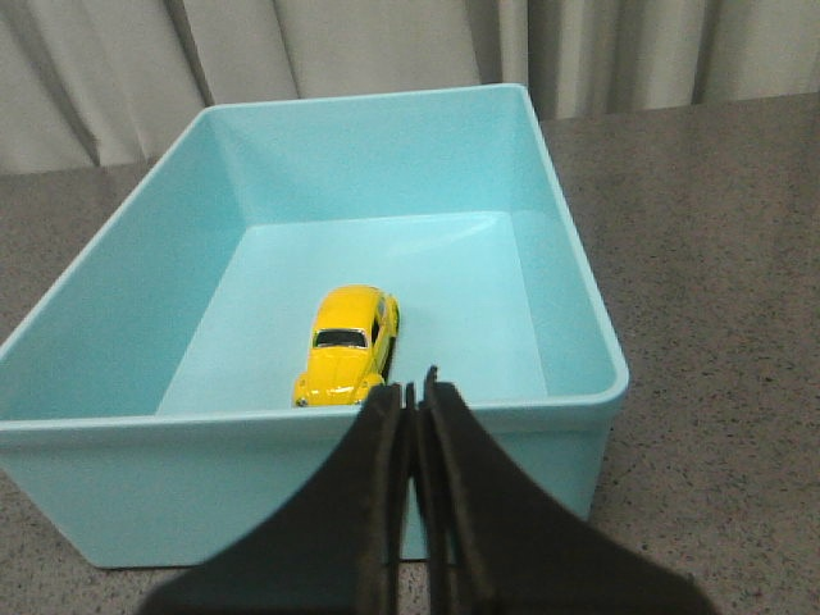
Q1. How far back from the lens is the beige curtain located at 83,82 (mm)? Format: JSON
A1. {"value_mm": 629}

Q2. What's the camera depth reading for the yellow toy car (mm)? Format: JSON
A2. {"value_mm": 339}

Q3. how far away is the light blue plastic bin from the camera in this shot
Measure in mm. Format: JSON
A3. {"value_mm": 341}

